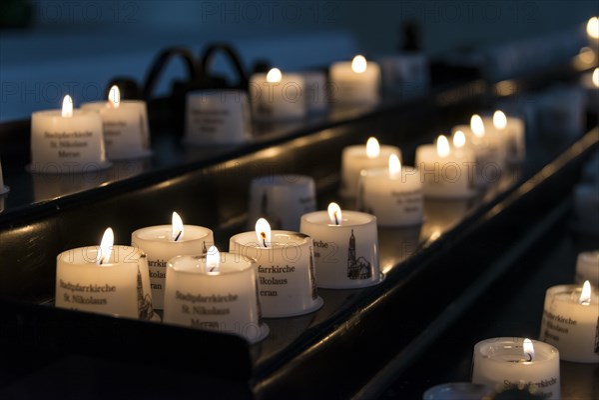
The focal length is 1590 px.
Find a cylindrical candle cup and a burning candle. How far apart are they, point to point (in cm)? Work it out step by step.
Cylindrical candle cup: at (168, 251), depth ≈ 100.9 cm
Burning candle: at (214, 294), depth ≈ 92.9 cm
Offset across the image ≈ 4.0 cm
Depth offset = 100.9 - 92.9 = 8.0 cm
Total distance = sqrt(offset across the image^2 + depth offset^2) = sqrt(4.0^2 + 8.0^2) = 8.9 cm
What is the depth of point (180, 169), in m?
1.18
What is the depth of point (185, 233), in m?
1.05
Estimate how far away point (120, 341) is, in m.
0.91
